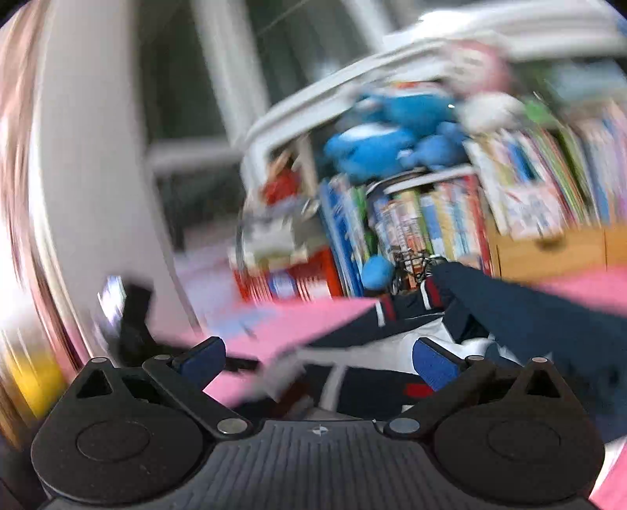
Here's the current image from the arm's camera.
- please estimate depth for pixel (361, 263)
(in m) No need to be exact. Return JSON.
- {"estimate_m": 0.67}
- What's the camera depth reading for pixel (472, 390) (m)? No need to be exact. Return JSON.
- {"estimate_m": 0.07}
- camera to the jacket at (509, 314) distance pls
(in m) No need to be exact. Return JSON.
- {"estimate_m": 0.31}
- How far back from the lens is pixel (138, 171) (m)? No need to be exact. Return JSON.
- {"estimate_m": 0.67}
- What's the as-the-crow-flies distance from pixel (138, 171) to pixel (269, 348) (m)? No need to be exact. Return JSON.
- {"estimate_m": 0.59}
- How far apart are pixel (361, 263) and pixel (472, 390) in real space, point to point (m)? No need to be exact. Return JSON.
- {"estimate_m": 0.61}
